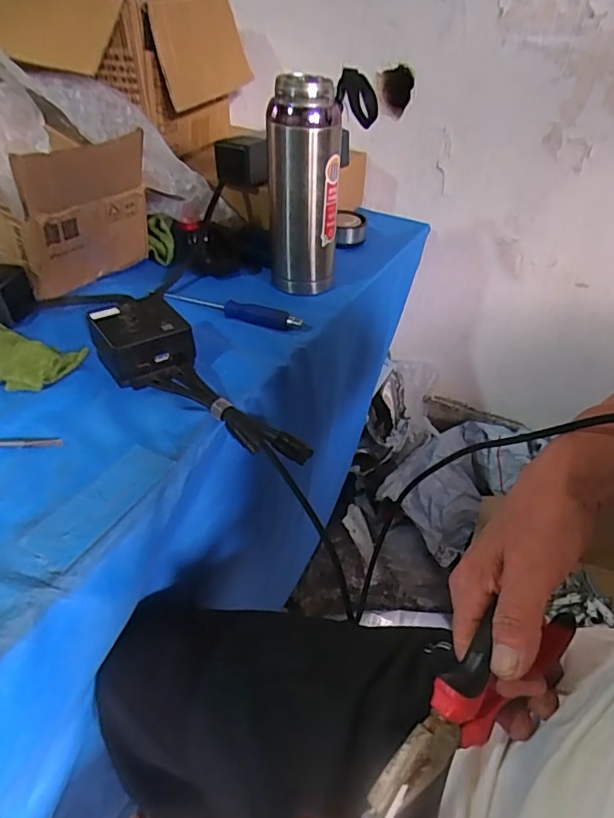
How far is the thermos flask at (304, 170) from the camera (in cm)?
59.0
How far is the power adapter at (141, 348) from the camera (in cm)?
50.1
